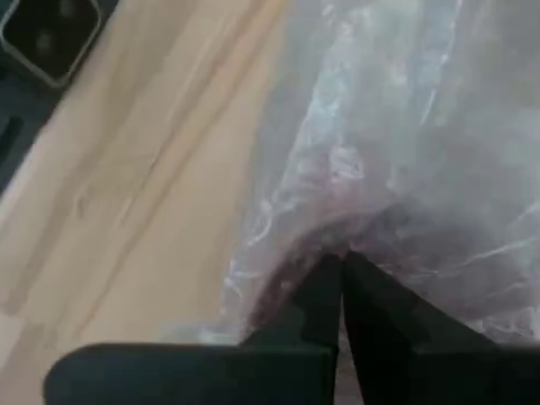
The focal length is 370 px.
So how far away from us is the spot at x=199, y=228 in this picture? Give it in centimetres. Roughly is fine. 19
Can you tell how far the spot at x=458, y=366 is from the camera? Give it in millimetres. 40
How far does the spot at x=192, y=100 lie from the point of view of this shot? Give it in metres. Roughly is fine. 0.19
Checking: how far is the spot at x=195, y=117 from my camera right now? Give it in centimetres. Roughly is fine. 19
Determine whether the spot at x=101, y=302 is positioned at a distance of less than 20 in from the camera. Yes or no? yes
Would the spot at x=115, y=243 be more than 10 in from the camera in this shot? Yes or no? no
